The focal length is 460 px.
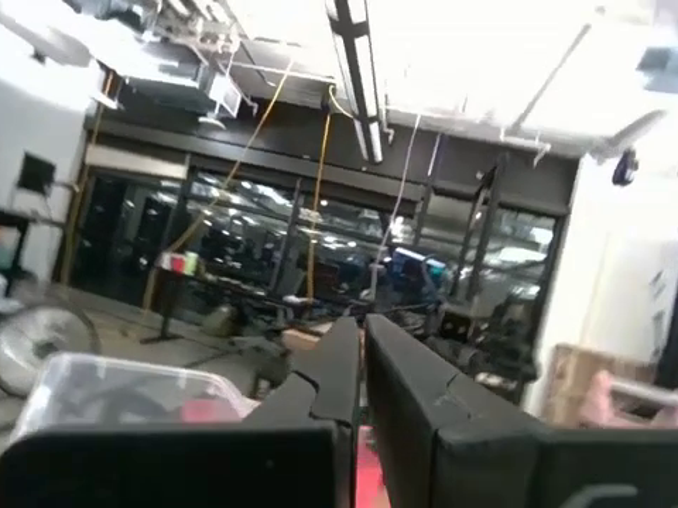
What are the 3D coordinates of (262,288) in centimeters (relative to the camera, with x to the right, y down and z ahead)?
(-80.4, 35.9, 472.6)

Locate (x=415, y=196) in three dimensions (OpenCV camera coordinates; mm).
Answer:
(836, -626, 5053)

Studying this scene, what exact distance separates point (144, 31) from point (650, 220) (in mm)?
4958

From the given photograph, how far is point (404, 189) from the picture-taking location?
5.072 meters

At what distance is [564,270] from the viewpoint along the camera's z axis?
464.8 cm

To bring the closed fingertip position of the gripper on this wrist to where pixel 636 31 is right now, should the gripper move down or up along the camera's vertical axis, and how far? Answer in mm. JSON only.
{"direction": "up", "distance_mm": 1451}

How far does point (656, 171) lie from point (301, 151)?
11.783 ft

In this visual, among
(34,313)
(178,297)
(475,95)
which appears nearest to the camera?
(34,313)

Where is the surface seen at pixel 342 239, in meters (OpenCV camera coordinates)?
(0.032, -0.162, 5.039)

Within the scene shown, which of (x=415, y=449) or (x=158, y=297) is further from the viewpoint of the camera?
(x=158, y=297)

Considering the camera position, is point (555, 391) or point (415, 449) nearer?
point (415, 449)

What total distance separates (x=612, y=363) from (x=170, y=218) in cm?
491.4

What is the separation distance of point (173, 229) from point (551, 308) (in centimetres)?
416.8

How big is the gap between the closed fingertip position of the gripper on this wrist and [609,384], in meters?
0.658

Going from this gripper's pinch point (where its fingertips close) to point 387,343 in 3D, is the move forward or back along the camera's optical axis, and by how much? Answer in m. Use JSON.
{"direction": "back", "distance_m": 0.022}

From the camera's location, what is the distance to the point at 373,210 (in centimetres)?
507.3

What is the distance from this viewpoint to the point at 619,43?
311.9 centimetres

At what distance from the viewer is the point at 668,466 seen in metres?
0.037

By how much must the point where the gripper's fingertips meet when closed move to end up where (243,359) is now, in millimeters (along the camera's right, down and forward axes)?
(-989, 1059, 4538)

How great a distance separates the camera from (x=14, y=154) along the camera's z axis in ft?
14.538

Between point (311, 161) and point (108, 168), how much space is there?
2.488 meters

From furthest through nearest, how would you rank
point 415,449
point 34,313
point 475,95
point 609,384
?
point 475,95 > point 34,313 > point 609,384 > point 415,449

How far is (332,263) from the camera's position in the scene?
4944mm

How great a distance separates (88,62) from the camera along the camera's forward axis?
15.650 ft

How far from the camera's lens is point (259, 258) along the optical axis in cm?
506.6

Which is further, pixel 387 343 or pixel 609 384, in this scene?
pixel 609 384

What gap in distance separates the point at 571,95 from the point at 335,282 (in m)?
2.771
